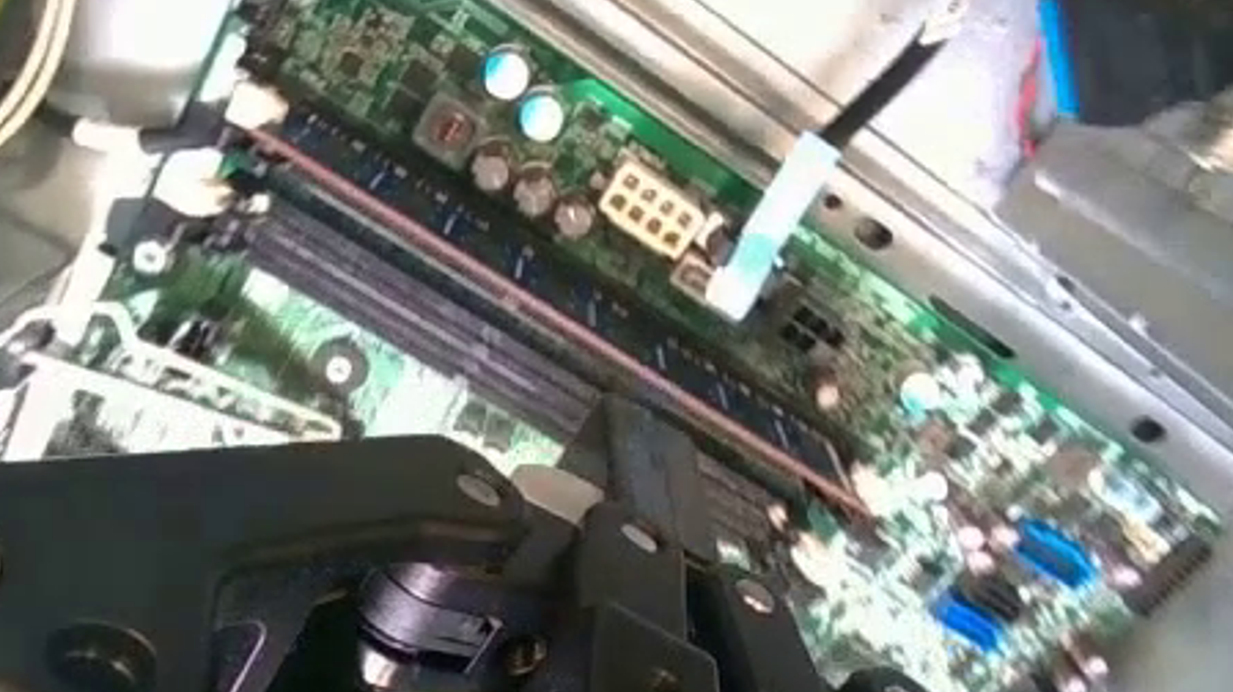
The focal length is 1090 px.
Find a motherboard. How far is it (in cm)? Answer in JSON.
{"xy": [435, 234], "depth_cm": 19.3}
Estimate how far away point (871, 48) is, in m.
0.218
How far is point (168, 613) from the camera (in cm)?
7.6
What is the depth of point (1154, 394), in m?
0.251
